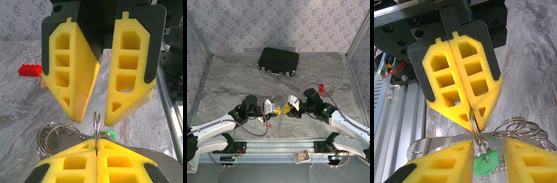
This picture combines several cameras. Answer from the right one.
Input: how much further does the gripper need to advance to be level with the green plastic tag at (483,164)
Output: 0.008 metres
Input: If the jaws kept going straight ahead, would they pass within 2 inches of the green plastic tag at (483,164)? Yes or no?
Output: yes
